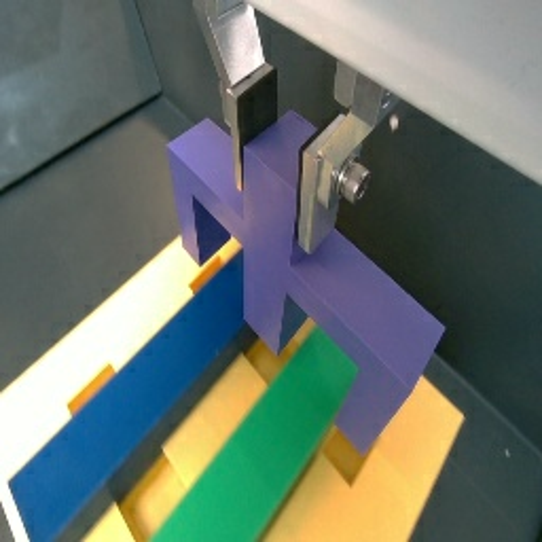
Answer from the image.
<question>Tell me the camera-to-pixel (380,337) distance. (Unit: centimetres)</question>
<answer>Approx. 14.0 centimeters.</answer>
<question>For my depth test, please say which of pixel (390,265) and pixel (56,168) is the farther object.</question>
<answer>Pixel (56,168).</answer>
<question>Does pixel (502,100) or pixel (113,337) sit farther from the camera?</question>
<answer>Pixel (113,337).</answer>
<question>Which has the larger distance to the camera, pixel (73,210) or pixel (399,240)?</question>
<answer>Pixel (73,210).</answer>
